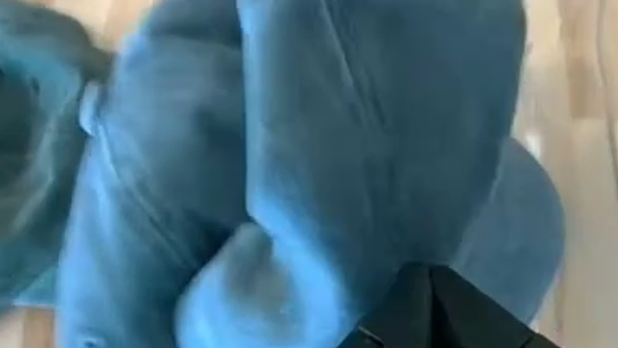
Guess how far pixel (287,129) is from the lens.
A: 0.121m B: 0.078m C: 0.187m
A: 0.121m
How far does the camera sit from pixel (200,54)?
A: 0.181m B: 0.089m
A: 0.181m
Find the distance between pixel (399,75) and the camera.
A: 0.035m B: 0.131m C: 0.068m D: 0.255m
B: 0.131m
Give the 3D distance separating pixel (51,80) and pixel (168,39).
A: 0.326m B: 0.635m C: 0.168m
C: 0.168m
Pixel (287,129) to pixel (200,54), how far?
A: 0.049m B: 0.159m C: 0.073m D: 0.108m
C: 0.073m
